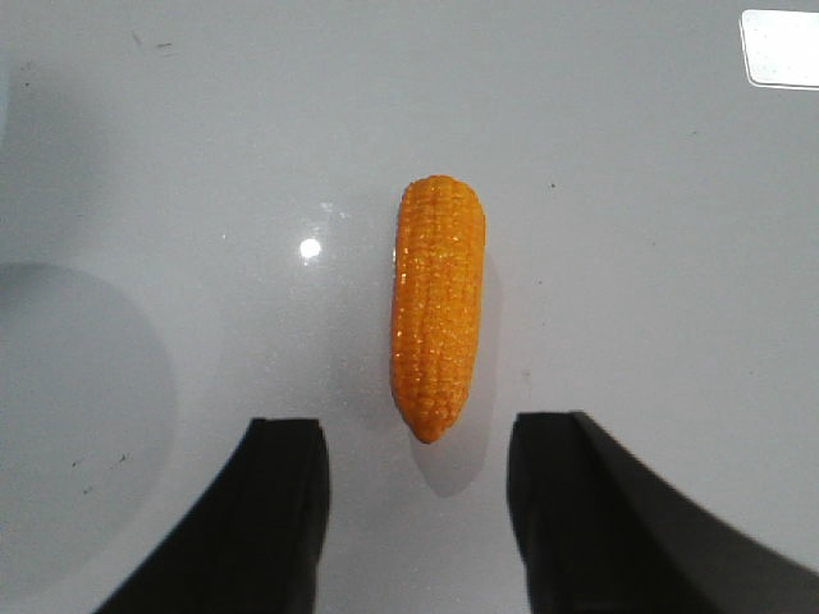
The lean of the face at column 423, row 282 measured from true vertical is 85 deg.
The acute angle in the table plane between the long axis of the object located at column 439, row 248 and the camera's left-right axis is 86 deg.
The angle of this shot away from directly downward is 26 deg.
